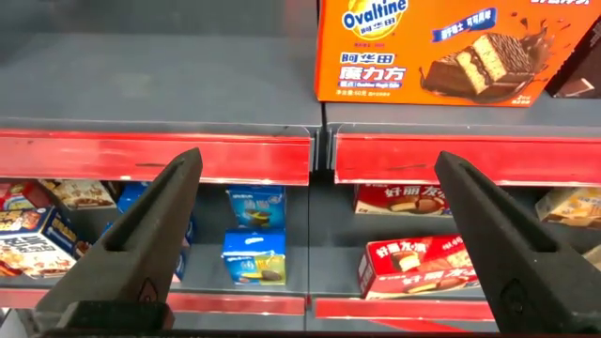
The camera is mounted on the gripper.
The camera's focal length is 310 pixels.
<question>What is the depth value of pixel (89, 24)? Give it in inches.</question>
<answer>Somewhere near 13.5 inches.</answer>
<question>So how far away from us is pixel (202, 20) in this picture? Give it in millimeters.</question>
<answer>I'd estimate 347 millimeters.</answer>
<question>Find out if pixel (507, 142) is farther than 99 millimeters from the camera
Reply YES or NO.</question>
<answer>YES</answer>
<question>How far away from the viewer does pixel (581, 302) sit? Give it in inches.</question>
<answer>That's 2.5 inches.</answer>
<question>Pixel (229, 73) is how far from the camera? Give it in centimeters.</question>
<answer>Close to 28.1 centimeters.</answer>
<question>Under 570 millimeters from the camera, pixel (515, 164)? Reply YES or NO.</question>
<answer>YES</answer>
